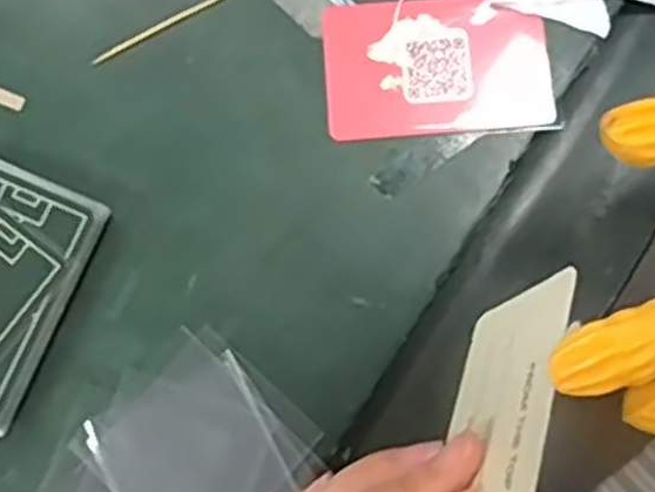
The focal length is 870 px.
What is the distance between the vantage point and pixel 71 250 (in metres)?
0.33

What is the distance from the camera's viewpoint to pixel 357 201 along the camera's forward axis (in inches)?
12.95

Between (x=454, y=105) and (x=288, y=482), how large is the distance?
0.15 metres

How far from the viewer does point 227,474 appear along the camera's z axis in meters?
0.32

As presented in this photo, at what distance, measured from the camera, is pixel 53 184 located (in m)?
0.33

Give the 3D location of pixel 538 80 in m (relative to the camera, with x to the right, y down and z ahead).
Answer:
(0.082, -0.065, 0.329)

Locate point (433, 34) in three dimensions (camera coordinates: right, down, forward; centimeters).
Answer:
(4.2, -8.3, 33.2)

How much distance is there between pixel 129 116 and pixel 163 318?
7.9 centimetres

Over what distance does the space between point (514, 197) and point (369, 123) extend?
63 mm

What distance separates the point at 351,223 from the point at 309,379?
59mm

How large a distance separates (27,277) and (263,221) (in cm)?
8.6

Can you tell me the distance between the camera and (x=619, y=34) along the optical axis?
13.10 inches

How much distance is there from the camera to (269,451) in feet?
1.06

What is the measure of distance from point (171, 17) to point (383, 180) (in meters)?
0.11

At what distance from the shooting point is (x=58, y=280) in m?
0.33

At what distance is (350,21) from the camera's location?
33.5cm

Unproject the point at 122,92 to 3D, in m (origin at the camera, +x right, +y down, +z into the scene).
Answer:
(-0.079, -0.060, 0.343)

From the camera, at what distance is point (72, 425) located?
0.33 meters
